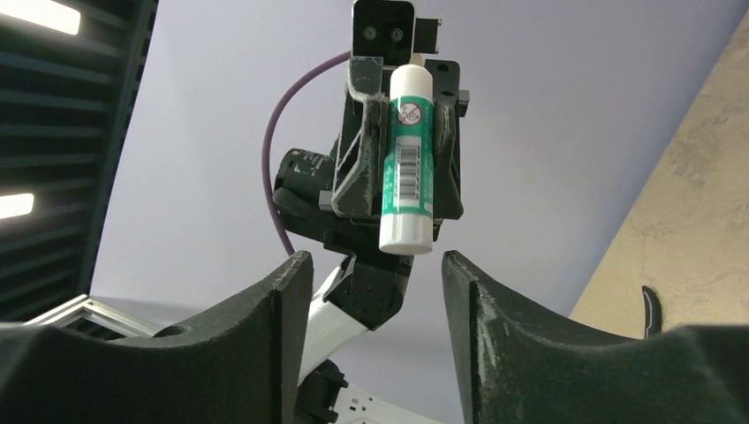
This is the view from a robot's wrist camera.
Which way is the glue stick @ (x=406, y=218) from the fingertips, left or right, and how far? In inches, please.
0.4 inches right
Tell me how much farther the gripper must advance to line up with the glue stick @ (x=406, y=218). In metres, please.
0.011 metres
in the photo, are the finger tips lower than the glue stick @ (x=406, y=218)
yes
